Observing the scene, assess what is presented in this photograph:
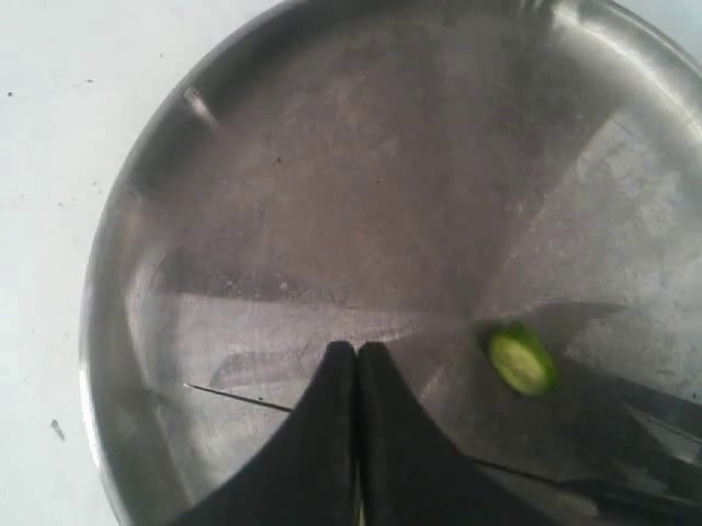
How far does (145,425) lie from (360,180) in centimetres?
11.2

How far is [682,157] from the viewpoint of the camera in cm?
21.0

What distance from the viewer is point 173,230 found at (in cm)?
18.9

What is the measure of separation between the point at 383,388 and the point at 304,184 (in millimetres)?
114

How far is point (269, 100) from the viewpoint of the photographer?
19.8cm

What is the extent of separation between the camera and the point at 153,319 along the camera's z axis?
186mm

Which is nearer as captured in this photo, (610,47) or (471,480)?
(471,480)

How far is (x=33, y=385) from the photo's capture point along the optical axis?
0.181 meters

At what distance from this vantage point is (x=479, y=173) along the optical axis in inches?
8.12

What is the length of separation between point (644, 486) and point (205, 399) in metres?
0.160

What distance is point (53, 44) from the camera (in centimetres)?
19.6

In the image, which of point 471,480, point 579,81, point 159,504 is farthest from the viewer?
point 579,81

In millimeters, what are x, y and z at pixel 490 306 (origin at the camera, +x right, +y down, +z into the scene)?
(52, 25, 200)

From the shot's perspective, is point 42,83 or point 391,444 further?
point 42,83

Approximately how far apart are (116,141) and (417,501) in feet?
0.562

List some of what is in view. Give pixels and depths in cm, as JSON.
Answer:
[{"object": "cut slice", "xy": [521, 358], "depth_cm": 18.8}]

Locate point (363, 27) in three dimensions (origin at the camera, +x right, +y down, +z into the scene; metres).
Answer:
(0.005, -0.079, 0.204)

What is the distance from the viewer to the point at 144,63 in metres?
0.198
